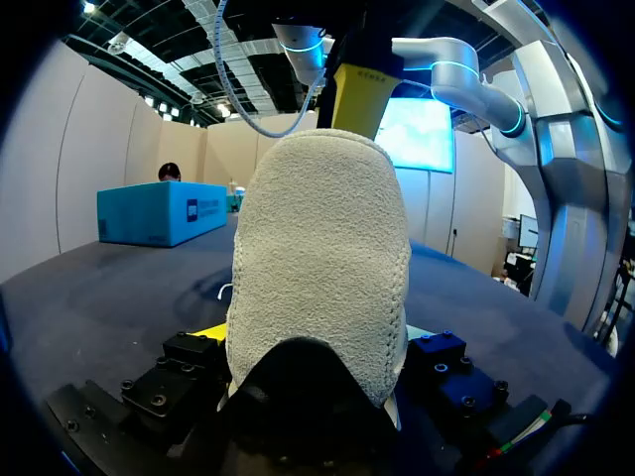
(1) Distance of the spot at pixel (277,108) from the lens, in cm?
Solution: The depth is 471.7 centimetres.
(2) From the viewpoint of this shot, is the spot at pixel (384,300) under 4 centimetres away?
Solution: no
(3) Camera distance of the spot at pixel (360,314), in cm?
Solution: That's 7.2 centimetres.
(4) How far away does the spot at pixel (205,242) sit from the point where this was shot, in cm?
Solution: It's about 44.0 centimetres away.
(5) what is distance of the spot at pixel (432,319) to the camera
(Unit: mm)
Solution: The spot at pixel (432,319) sits about 181 millimetres away.
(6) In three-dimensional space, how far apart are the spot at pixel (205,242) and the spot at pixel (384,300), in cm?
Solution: Somewhere around 46.2 centimetres.
